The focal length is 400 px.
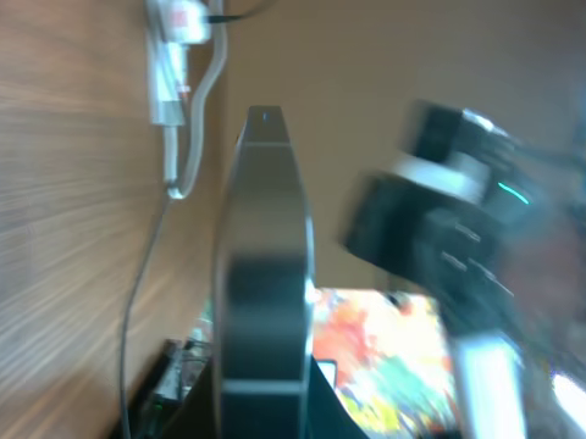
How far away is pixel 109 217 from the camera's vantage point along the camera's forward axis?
38.8 cm

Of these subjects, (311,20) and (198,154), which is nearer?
(198,154)

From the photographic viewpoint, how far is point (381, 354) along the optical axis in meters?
2.364

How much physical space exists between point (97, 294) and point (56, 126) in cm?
16.7

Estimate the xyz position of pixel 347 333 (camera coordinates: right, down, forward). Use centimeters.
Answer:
(31.6, 67.3, 236.1)

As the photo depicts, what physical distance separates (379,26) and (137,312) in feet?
2.410

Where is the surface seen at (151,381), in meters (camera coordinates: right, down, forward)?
(-0.200, 0.229, 0.544)

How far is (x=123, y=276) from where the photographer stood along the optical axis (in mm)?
430

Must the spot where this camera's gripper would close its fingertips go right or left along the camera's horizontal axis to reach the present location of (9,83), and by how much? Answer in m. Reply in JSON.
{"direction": "left", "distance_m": 0.174}

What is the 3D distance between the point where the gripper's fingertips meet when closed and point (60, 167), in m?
0.280

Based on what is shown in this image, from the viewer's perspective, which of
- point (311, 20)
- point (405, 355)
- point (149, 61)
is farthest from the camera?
point (405, 355)

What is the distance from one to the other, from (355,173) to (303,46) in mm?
299

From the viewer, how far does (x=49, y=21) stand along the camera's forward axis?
275mm

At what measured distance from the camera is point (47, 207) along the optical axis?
287 millimetres

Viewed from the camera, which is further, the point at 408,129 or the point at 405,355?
the point at 405,355

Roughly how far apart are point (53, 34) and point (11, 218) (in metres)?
0.142

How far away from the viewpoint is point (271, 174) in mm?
72

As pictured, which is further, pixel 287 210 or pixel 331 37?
pixel 331 37

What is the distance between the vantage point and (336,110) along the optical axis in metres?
0.881

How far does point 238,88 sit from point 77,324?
671 mm

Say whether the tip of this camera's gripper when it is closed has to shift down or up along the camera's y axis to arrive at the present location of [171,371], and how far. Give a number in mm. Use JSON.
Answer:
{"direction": "down", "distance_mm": 187}

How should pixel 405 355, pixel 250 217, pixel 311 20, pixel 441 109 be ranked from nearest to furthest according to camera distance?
pixel 250 217, pixel 441 109, pixel 311 20, pixel 405 355

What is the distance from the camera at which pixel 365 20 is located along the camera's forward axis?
32.96 inches

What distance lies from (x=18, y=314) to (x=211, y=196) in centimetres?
58.4

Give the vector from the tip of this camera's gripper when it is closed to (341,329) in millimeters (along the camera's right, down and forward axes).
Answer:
(289, 617, 2264)

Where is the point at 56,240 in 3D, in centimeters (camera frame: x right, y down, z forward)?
(-18.9, 1.7, 30.2)

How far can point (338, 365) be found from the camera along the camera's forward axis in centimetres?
237.5
